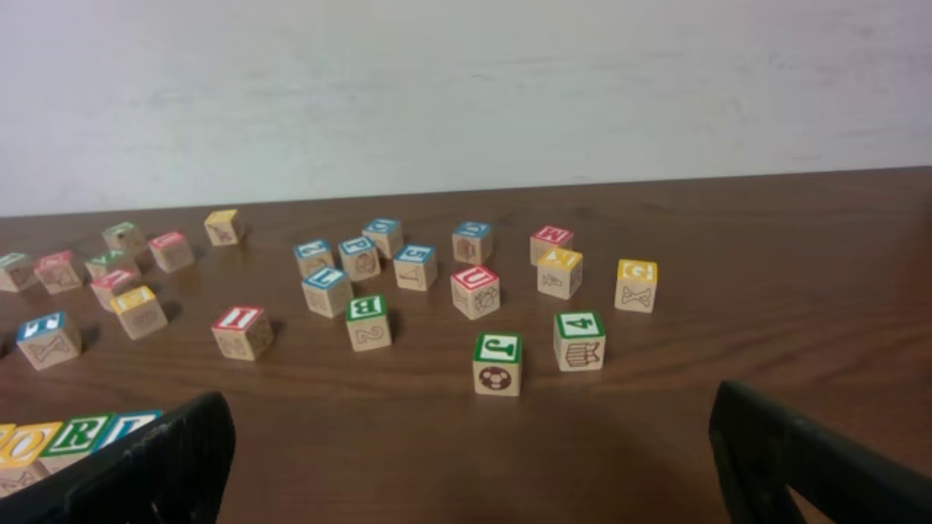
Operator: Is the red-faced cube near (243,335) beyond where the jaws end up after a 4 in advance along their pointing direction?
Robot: yes
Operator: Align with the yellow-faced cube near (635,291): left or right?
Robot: right
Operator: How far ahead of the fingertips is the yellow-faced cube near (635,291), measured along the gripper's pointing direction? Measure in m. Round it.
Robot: 0.26 m
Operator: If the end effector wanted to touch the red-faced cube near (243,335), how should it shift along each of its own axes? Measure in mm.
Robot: 166 mm to the left, 129 mm down and 227 mm forward
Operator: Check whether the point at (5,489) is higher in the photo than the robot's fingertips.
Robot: no
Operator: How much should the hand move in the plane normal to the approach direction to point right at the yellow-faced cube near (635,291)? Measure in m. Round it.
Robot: 0.14 m to the right and 0.11 m down
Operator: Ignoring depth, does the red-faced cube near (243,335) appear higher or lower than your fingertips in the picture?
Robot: higher
